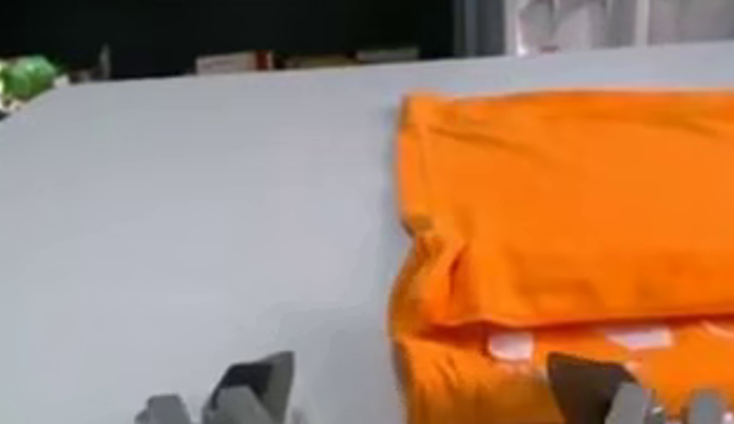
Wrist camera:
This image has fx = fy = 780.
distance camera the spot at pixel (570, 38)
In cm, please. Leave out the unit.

156.8

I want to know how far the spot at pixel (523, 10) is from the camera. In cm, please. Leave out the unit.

152.3

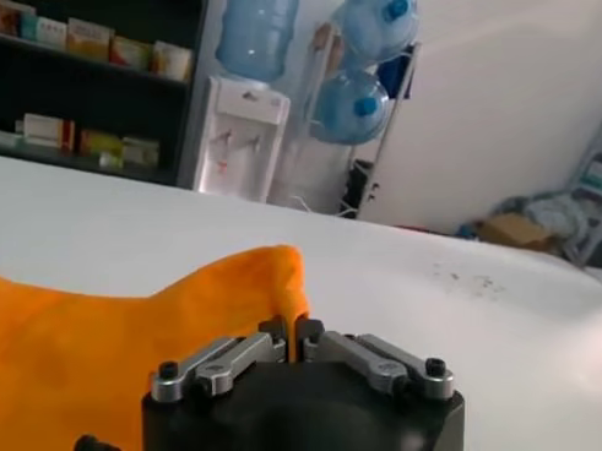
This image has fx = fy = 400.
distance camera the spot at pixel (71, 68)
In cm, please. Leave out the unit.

153.5

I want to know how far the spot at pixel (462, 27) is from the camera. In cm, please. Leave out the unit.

188.7

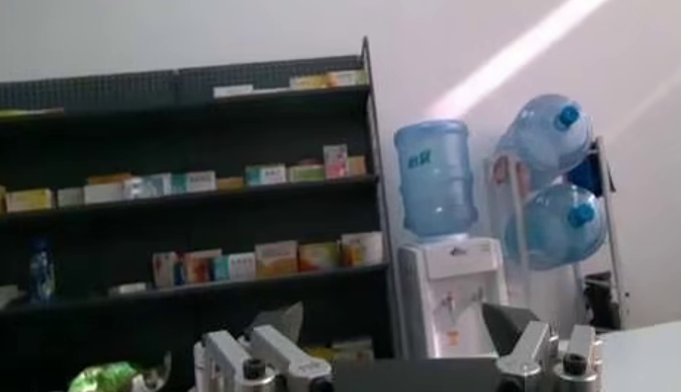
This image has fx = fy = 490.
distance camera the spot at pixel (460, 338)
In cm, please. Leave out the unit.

158.5

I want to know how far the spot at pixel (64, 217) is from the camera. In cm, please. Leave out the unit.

182.6

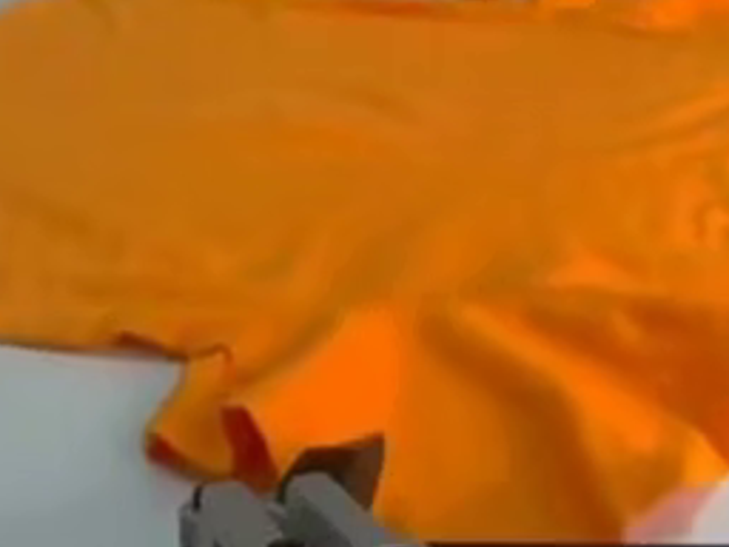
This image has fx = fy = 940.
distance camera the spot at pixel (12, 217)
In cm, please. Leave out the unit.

38.9

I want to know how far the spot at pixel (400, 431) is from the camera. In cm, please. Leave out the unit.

25.5

